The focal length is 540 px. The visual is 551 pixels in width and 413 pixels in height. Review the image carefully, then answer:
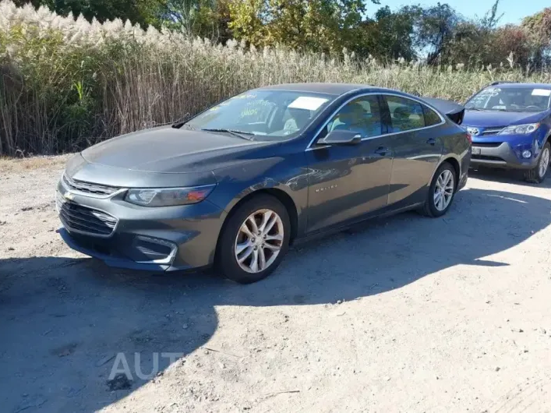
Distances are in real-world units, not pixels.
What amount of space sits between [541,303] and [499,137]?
5324 millimetres

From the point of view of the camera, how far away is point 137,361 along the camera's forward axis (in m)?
3.35

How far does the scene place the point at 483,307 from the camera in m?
4.35

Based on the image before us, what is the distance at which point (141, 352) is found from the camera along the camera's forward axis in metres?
3.46

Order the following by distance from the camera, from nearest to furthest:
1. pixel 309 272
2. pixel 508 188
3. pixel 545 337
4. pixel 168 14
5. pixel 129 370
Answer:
pixel 129 370
pixel 545 337
pixel 309 272
pixel 508 188
pixel 168 14

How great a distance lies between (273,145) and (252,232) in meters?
0.79

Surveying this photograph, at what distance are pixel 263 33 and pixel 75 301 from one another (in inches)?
901

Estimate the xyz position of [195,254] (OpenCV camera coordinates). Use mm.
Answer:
(-601, 359, 4064)

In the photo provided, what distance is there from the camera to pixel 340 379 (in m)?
3.28

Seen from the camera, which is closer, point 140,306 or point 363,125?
point 140,306

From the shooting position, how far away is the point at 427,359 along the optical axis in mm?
3537

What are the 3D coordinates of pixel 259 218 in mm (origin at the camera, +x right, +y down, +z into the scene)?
(-129, 100, 4496)

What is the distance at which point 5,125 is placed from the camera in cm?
969

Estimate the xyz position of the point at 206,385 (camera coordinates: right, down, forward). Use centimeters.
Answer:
(-40, 104, 316)

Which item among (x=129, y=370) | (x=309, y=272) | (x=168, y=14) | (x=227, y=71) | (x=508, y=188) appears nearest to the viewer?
(x=129, y=370)

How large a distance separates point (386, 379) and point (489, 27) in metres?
33.2

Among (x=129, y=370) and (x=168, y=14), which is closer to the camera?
(x=129, y=370)

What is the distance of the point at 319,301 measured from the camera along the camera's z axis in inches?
170

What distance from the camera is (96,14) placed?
981 inches

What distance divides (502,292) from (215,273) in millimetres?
2448

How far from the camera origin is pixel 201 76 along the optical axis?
38.5 feet

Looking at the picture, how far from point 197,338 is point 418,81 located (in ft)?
43.3
